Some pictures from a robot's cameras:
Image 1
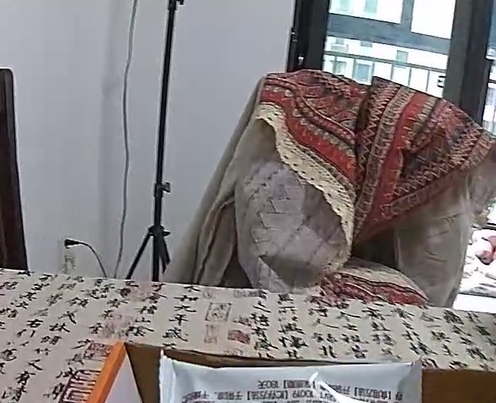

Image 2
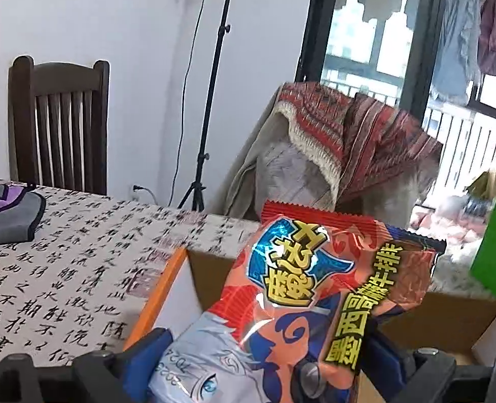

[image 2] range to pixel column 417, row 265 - 0.5 feet
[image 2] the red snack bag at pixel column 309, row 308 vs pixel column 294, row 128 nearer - the red snack bag at pixel column 309, row 308
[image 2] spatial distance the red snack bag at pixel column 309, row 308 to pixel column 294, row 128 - 3.2 feet
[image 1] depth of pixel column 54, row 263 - 4.9 feet
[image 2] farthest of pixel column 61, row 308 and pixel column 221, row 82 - pixel column 221, row 82
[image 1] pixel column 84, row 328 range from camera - 1.7 feet
